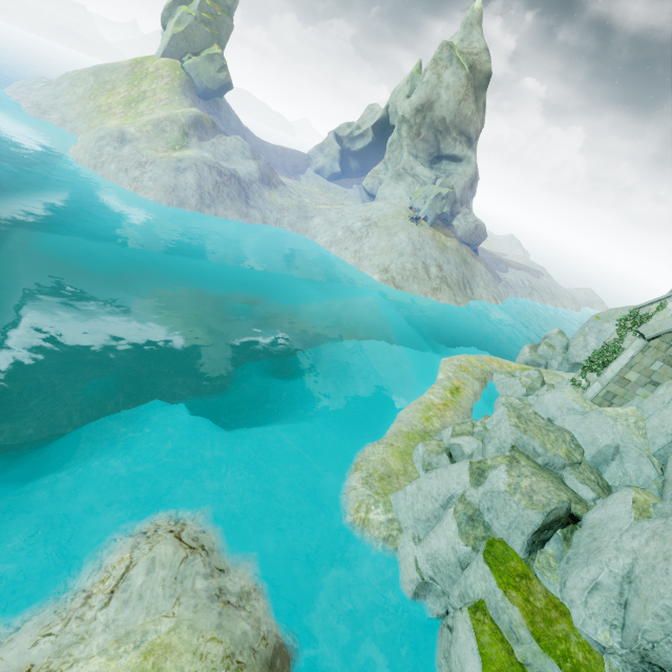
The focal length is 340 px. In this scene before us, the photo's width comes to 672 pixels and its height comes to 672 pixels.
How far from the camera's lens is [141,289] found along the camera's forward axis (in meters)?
29.2

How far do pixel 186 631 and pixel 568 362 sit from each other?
31.3m

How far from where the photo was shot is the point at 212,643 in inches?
293

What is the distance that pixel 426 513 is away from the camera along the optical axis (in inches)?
470

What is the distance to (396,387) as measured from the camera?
2252cm

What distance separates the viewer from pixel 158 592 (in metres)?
8.47

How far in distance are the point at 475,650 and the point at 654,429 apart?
10.3 metres

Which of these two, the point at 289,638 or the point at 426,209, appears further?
the point at 426,209

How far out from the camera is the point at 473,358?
28000 millimetres

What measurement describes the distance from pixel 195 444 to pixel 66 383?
12.3 meters

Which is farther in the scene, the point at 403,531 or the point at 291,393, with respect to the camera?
the point at 291,393

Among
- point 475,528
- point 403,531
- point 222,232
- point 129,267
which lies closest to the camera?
point 475,528

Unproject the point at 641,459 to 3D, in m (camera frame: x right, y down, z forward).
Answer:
(11.17, 4.52, 12.30)

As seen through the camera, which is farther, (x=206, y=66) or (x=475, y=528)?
(x=206, y=66)

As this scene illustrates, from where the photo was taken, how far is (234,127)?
57031 mm

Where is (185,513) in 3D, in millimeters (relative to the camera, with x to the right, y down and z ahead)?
(-4824, 5698, 10758)

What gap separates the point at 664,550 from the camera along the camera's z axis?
7711 mm

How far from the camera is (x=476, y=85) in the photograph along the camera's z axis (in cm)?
4822

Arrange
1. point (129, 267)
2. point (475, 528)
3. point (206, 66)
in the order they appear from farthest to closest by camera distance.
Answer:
1. point (206, 66)
2. point (129, 267)
3. point (475, 528)

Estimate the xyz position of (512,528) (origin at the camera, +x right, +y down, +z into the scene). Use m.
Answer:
(5.18, 5.64, 9.84)

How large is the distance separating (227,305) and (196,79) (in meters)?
42.7

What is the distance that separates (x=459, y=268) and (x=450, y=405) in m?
29.0

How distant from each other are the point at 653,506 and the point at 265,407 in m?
16.8
